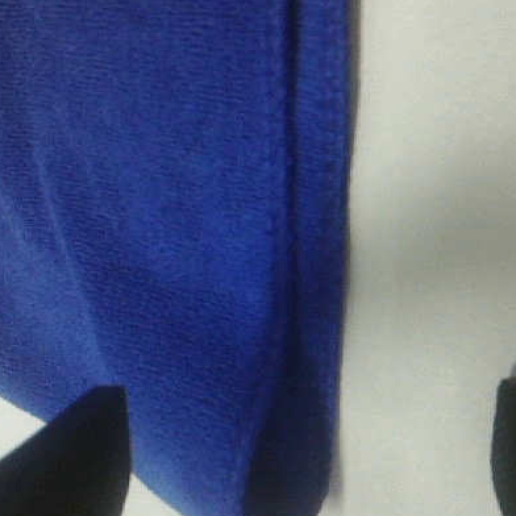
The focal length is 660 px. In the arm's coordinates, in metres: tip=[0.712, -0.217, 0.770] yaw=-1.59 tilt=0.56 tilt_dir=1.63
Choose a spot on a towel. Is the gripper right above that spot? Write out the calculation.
Towel: pixel (119, 140)
Spot straight below the gripper: (350, 387)
Gap right in the image ≈ -0.058 m
Gap up in the image ≈ 0.043 m
Image right, in the arm's axes = (cos(yaw), sin(yaw)) = (cos(-1.59), sin(-1.59)) = (-0.019, -1.000)
Image up, in the arm's axes = (-sin(yaw), cos(yaw)) = (1.000, -0.019)
Move = gap right × image right + gap up × image up = -0.058 × (-0.019, -1.000) + 0.043 × (1.000, -0.019) = (0.044, 0.057) m
New position = tip + move = (0.712, -0.217) + (0.044, 0.057) = (0.756, -0.160) m
Length of the move = √(0.044² + 0.057²) = 0.072 m
Lined up (within 0.02 m)? 0.072 ≥ 0.02, so no
